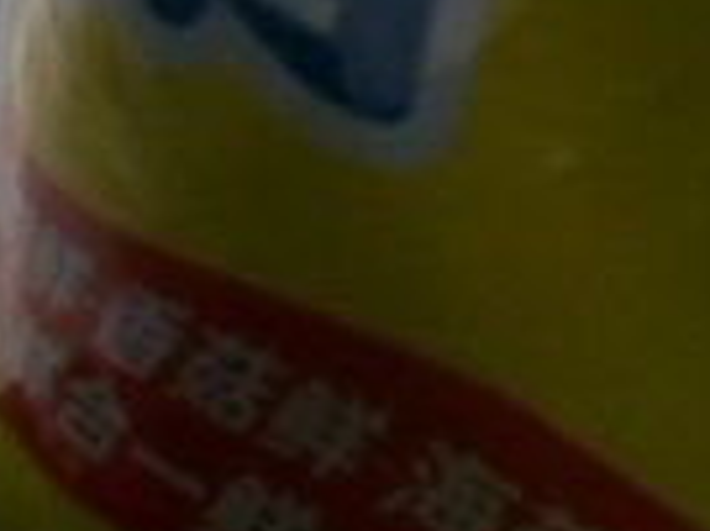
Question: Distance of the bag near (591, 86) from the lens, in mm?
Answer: 52

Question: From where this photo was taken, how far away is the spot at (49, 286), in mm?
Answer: 61

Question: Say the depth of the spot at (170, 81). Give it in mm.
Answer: 54

